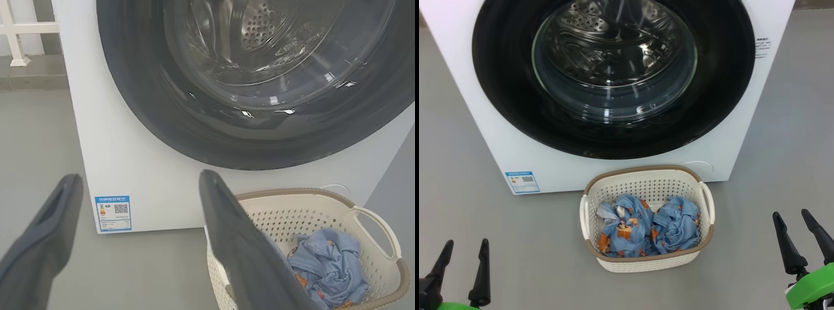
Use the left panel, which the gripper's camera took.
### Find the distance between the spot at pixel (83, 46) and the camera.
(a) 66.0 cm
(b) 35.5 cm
(b)

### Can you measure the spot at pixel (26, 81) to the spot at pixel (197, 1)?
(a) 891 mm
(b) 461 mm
(a)

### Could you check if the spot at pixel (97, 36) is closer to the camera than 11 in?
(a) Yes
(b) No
(b)

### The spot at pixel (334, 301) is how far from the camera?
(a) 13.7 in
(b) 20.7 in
(b)

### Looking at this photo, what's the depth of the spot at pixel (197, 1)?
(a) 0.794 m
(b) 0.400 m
(b)

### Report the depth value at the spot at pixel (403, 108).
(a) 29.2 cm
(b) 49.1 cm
(b)

